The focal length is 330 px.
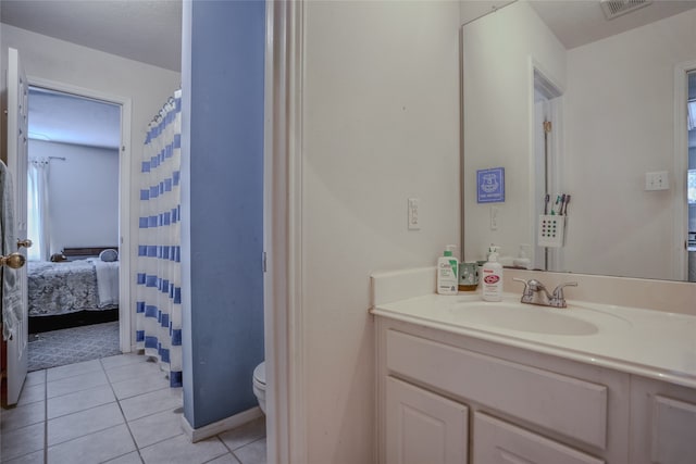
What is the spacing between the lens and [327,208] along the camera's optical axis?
95 cm

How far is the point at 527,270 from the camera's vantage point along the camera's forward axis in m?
1.27

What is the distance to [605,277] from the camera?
109 cm

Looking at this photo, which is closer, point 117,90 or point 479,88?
point 479,88

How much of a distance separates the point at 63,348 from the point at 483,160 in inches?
141

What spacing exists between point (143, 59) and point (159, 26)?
608 millimetres

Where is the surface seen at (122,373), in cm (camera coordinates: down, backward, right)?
(100, -234, -160)

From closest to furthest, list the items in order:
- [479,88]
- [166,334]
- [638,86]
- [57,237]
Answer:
[638,86] < [479,88] < [166,334] < [57,237]

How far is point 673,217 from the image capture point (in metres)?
1.00

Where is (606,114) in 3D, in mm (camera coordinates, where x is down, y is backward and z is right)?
(-396, -1117, 872)

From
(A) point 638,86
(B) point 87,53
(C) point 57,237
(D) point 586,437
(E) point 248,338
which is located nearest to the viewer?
(D) point 586,437

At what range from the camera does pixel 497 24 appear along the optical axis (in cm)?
136

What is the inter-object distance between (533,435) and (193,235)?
1455 mm

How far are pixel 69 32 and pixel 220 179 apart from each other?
6.85 ft

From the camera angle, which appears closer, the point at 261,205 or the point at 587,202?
the point at 587,202

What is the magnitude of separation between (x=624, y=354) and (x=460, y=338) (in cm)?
32

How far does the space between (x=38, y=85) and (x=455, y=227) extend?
3.15m

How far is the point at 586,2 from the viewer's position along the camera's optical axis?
1.16 m

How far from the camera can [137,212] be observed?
2859 millimetres

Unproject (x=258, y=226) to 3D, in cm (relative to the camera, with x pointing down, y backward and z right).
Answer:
(-3, -178, -48)

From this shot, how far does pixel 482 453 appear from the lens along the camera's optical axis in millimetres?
808

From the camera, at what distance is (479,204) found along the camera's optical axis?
1.41 m

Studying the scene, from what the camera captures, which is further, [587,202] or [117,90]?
[117,90]
